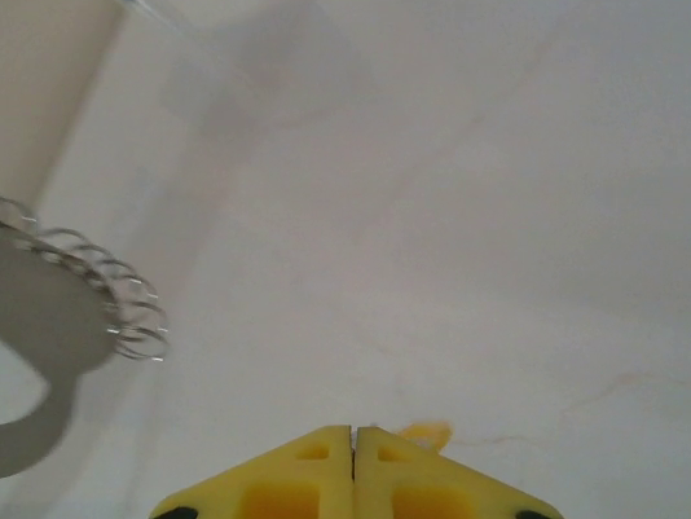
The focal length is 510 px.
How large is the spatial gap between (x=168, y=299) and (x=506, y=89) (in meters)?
0.30

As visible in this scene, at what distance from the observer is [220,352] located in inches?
14.00

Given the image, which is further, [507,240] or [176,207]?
[176,207]

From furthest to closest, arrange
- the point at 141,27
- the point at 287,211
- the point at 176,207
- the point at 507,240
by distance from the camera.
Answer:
the point at 141,27 > the point at 176,207 > the point at 287,211 > the point at 507,240

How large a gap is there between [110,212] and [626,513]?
51.4 cm

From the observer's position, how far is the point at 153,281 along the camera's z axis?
0.44 metres

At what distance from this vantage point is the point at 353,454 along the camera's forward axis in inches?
3.04

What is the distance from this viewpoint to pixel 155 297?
42.4cm

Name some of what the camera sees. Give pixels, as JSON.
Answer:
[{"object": "keys", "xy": [100, 285]}, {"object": "blurred grey keyring", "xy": [9, 316]}]

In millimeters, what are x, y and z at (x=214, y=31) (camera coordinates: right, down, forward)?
(-141, -245, 550)

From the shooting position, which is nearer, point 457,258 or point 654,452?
point 654,452

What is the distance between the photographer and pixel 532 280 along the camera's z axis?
24.7 centimetres

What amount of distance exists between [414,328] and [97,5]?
0.77 metres

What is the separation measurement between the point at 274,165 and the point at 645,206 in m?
0.26

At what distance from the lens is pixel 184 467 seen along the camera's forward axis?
33.5 cm

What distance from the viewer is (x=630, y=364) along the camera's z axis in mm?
210

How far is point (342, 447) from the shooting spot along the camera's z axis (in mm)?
81

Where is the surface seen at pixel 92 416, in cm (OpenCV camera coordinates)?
(-21.0, 13.0, 41.7)
